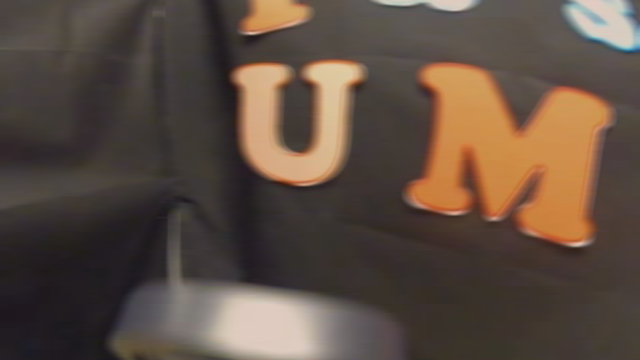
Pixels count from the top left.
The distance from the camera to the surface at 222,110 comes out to 94.8 centimetres.
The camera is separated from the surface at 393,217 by 70.6 centimetres.
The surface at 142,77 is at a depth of 90.5 centimetres.
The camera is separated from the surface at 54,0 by 60.8 centimetres.
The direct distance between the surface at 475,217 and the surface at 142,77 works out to 92.6 centimetres.
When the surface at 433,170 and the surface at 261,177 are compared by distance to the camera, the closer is the surface at 433,170.
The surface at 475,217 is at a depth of 62.8 centimetres.
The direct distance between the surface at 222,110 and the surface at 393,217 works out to 56.4 centimetres.
